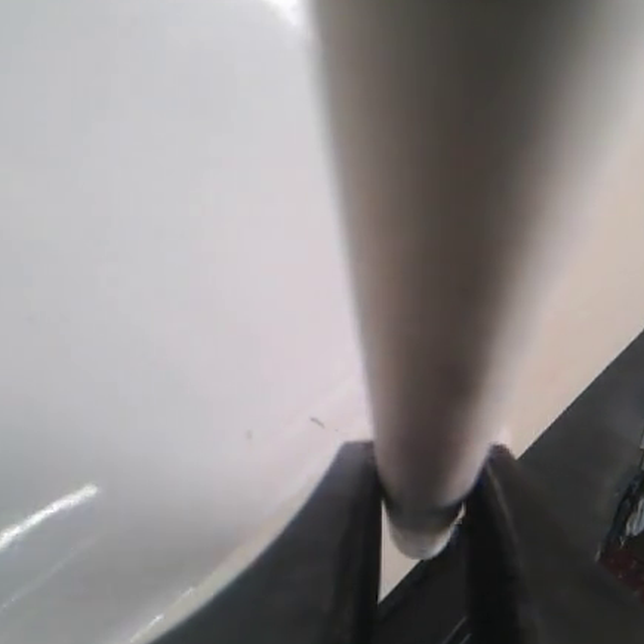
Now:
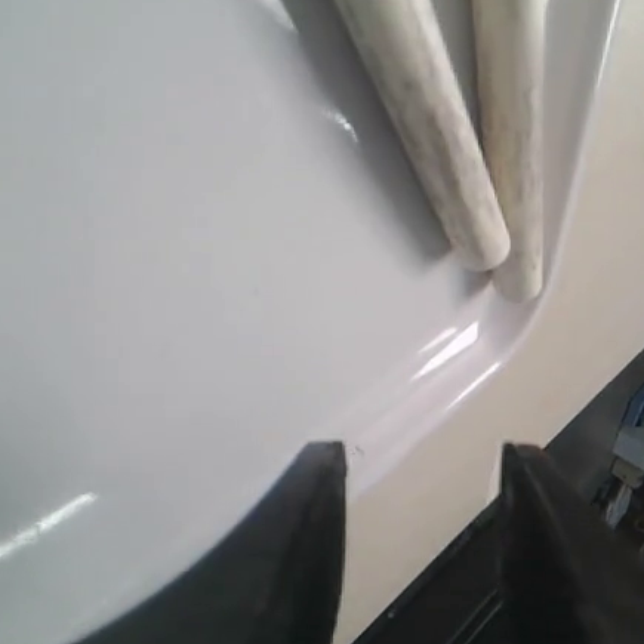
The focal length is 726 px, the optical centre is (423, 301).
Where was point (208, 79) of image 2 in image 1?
out of view
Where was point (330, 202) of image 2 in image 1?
[242, 128]
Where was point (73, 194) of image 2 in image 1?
out of view
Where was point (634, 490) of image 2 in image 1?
out of view
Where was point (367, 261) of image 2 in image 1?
[299, 201]
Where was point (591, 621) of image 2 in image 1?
on the gripper
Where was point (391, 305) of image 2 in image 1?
[336, 255]
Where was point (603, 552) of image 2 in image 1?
on the gripper
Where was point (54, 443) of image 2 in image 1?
out of view
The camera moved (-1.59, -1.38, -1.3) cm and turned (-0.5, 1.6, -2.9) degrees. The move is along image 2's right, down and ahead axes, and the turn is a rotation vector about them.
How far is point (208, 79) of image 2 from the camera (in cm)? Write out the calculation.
In image 1: out of view, so can't triangulate
Depth ~ 10.6 cm
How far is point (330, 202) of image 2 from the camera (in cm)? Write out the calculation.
In image 1: (242, 128)
Lens distortion: small
Corrected for the turn = (242, 128) rotated by (0.5, -1.6, 2.9) degrees = (229, 110)
Shift in x = 229 - 330 = -101 px
Pixels from centre = 229 - 423 = -194 px
Depth = (focal length * move right - pixels from centre * move ahead) / shift = (726 * (-1.59) - (-194) * (-1.3)) / (-101) = (-1154.34 - 252.2) / (-101) = -1406.54 / (-101) = 13.9 cm
